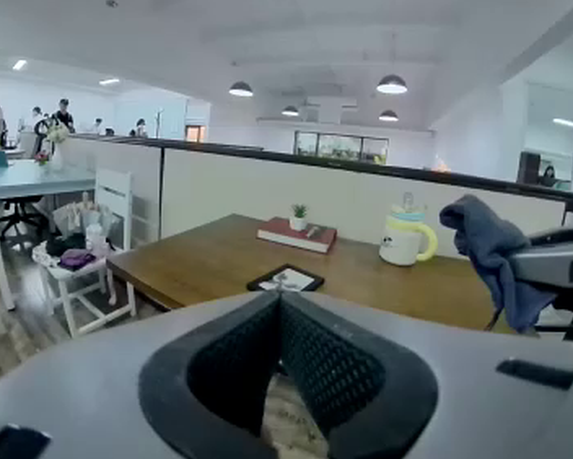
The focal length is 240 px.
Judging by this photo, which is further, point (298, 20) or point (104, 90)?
point (104, 90)

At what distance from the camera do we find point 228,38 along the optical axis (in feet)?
12.59

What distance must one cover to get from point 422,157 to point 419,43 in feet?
8.31

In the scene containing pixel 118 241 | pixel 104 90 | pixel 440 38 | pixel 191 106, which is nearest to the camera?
pixel 118 241

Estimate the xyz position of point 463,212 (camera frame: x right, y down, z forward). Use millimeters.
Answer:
(160, -9, 199)

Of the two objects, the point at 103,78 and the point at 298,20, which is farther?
the point at 103,78

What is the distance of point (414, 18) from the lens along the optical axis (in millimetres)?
2662

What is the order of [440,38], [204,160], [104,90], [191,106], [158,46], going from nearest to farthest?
[204,160], [440,38], [158,46], [104,90], [191,106]

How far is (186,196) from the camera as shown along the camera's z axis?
1172mm

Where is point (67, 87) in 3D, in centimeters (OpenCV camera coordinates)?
(-430.6, -254.1, 318.9)

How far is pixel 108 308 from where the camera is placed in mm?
1311

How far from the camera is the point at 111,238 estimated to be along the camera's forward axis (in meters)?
1.23

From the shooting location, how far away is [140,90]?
167.85 inches

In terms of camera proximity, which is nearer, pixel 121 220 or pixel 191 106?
pixel 121 220

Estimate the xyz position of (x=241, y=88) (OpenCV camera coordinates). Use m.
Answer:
(-0.916, -2.858, 4.388)

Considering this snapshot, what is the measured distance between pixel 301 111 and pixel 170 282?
6487 millimetres

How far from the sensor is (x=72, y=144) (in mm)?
1606

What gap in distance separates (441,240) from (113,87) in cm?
600.3

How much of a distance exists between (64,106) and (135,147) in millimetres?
3857

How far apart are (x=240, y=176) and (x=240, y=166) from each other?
0.04m

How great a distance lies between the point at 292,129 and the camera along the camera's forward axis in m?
6.31

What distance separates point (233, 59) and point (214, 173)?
518.1 centimetres

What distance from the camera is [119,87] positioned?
3.96 meters
